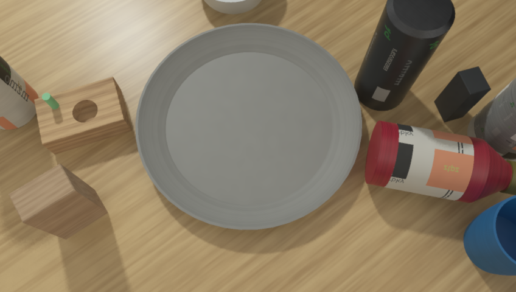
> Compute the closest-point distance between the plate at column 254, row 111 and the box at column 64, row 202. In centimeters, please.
5
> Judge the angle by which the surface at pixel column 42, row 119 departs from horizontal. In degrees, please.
0
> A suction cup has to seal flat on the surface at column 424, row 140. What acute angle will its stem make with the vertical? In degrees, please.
14
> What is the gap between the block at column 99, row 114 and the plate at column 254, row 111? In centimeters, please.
1
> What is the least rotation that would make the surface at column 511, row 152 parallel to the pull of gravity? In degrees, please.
0
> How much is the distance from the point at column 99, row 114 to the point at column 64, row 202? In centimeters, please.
11
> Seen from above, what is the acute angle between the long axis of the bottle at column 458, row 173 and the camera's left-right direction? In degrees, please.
11
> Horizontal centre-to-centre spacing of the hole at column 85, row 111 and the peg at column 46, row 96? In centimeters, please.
3
